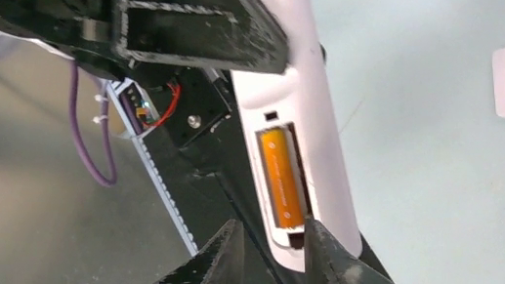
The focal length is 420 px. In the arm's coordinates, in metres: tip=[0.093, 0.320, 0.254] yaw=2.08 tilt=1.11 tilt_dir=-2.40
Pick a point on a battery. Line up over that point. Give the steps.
Battery: pixel (284, 182)
Where the gripper would land: (389, 244)
Offset right in the image ~ -0.010 m
Offset up in the image ~ 0.021 m
Image right, in the arm's axes = (cos(yaw), sin(yaw)) = (cos(2.08), sin(2.08)) = (-0.487, 0.873)
Image up, in the arm's axes = (-sin(yaw), cos(yaw)) = (-0.873, -0.487)
Move = offset right * image right + offset up * image up = -0.010 * (-0.487, 0.873) + 0.021 * (-0.873, -0.487) = (-0.013, -0.019) m
Target = tip + move = (0.093, 0.320) + (-0.013, -0.019) = (0.080, 0.301) m
Length of the move = sqrt((-0.013)**2 + (-0.019)**2) = 0.023 m
Lined up before moving (within 0.02 m)? 0.023 >= 0.02, so no
